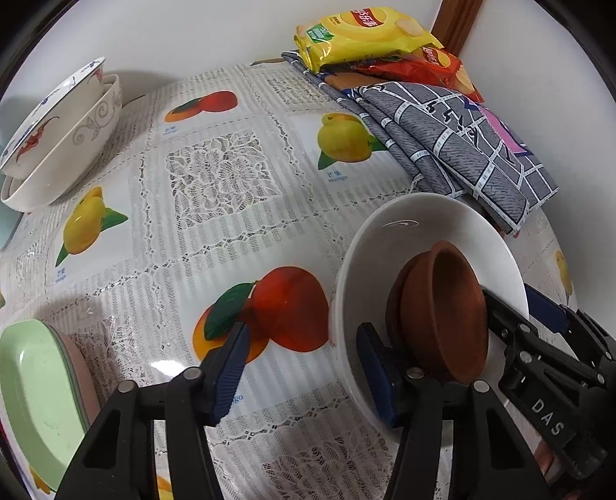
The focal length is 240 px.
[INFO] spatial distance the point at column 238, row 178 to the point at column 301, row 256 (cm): 7.8
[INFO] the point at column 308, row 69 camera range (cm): 22.6
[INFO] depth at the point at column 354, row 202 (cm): 16.7
